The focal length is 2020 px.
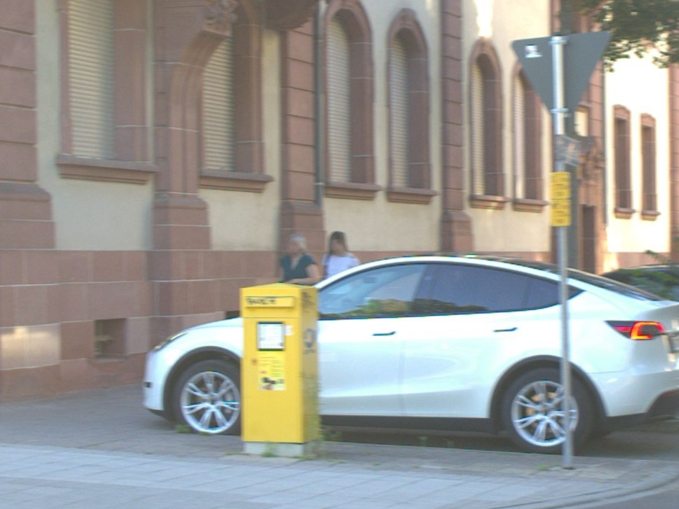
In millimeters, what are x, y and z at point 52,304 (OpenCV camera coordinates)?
(-2867, 494, 20134)

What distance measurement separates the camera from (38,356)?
1983cm

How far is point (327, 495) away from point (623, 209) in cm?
3197

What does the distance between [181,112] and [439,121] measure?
9890mm

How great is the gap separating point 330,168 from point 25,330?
347 inches

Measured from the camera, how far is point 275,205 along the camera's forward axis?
26.2m

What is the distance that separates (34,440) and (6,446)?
429mm

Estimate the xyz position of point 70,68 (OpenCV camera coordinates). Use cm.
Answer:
(-281, -194, 2106)

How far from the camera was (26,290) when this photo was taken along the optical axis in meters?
19.6

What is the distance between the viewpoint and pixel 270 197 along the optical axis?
25971 mm

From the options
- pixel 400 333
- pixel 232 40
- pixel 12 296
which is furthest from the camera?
pixel 232 40

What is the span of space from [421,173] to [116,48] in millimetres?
10545

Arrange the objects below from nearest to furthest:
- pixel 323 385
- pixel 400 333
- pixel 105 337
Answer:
pixel 323 385 → pixel 400 333 → pixel 105 337

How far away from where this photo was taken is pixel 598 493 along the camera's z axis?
13.5 meters

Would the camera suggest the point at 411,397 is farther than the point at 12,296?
No

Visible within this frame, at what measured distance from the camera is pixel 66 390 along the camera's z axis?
20343mm

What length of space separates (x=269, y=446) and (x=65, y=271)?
541 cm

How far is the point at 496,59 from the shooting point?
3629cm

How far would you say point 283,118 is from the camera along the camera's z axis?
86.7 feet

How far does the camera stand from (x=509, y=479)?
1420 cm

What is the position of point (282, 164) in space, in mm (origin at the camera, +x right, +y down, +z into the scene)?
(-738, -1176, 26366)

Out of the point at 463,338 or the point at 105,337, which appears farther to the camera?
the point at 105,337

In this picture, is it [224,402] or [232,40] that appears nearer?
[224,402]
